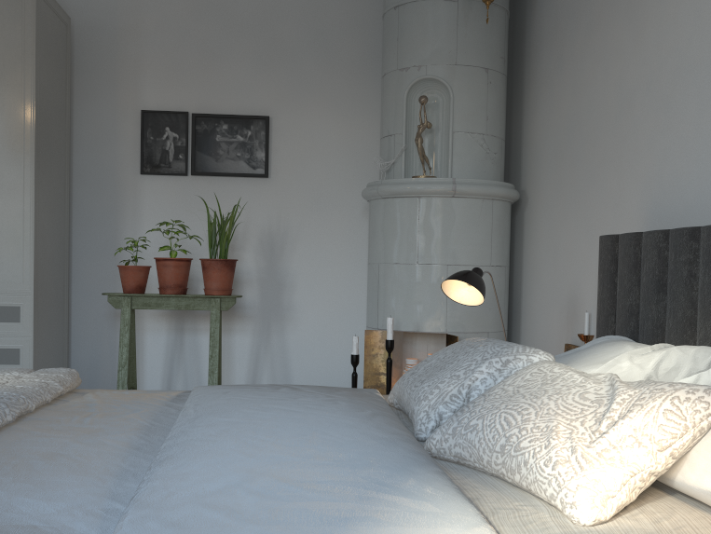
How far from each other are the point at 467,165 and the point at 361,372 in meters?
1.35

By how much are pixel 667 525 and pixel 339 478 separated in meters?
0.52

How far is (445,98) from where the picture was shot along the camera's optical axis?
3.96m

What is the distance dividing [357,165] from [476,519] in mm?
3496

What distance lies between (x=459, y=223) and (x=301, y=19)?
1.56 m

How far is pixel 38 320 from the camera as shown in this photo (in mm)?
3783

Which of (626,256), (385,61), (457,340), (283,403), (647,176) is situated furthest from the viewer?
(385,61)

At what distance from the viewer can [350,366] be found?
4564 mm

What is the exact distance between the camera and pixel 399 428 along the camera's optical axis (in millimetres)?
1732

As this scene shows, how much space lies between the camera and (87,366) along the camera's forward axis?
443 centimetres

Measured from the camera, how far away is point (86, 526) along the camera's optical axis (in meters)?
1.17

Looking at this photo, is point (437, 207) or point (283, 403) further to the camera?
point (437, 207)

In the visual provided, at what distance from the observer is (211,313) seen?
13.1 feet

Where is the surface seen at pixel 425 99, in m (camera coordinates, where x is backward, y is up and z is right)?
(-3.89, 0.78, 0.33)

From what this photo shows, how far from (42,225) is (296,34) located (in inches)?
67.2

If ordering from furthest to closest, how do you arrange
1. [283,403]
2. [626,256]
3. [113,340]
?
[113,340] → [626,256] → [283,403]

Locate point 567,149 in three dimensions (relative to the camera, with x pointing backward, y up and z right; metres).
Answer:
(-3.55, 0.50, 0.90)

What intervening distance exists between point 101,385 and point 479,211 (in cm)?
223

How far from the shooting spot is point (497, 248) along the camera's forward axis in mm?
3930

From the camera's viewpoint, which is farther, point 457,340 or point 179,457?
point 457,340

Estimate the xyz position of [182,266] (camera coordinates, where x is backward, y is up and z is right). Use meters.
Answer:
(-3.96, 0.00, -0.83)

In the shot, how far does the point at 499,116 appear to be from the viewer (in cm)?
401

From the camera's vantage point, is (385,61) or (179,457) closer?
(179,457)
